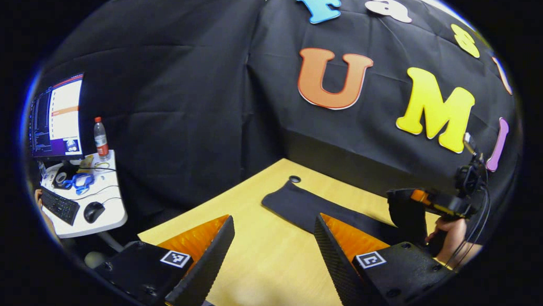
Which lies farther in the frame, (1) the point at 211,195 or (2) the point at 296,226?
(1) the point at 211,195

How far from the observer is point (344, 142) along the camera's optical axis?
66.2 centimetres

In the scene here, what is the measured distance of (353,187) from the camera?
725mm

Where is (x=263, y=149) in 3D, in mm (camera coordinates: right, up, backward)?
(-44, 20, -963)

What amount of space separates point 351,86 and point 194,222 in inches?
31.24

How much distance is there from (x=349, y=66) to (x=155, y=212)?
1.355m

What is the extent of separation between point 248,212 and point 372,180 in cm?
56.3

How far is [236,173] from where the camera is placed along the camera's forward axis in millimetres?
997

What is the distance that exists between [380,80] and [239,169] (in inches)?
35.81

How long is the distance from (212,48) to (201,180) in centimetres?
80.4

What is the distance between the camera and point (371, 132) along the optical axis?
0.588m

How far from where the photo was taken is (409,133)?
49.0 cm

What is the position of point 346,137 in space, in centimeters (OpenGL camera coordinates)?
(31.8, 7.3, -65.2)

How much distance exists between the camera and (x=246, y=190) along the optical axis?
593 mm

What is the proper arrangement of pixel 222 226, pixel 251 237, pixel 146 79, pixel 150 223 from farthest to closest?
pixel 150 223 → pixel 146 79 → pixel 251 237 → pixel 222 226

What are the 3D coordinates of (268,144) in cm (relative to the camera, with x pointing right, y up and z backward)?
(-1.6, 5.3, -93.7)

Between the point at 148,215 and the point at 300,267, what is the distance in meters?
0.955

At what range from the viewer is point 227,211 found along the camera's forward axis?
0.474m

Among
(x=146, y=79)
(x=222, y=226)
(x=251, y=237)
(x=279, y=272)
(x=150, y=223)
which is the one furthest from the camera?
(x=150, y=223)

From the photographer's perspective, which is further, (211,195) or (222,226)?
(211,195)

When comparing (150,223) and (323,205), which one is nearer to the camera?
(323,205)

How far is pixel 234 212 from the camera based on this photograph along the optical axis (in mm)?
475

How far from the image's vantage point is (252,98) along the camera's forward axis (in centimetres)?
85.0
